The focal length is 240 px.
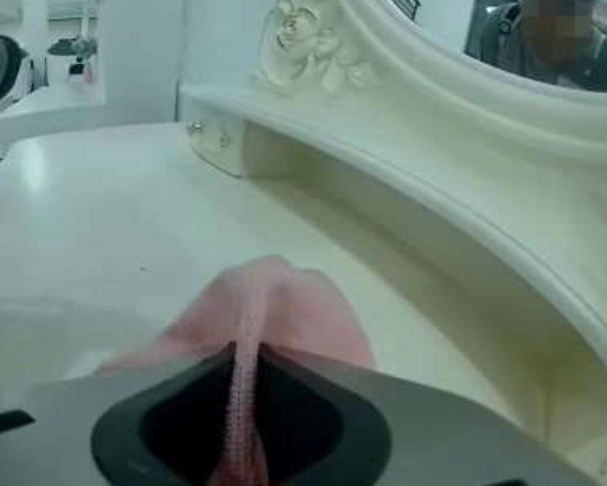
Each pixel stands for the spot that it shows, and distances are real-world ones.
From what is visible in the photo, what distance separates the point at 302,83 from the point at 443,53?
186 mm

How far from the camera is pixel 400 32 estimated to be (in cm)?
19.0

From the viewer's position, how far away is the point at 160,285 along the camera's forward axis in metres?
0.137

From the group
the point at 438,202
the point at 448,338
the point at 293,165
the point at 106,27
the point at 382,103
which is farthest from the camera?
the point at 106,27

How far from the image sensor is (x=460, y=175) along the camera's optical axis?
206 millimetres

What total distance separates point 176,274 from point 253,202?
12.4 cm

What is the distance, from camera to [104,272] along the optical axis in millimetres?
127

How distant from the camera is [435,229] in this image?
0.222 metres

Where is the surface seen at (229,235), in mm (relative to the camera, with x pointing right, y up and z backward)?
(-62, 6, -196)

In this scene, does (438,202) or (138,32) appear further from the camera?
(138,32)

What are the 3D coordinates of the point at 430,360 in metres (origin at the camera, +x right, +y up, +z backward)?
(0.089, -0.079, -0.155)

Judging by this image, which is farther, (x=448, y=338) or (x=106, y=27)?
(x=106, y=27)

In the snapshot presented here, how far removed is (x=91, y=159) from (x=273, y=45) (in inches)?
12.44

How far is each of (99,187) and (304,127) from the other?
0.721 feet

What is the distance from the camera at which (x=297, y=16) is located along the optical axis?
0.252 m

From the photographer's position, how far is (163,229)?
0.177 m

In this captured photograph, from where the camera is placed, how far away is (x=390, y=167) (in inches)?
5.90
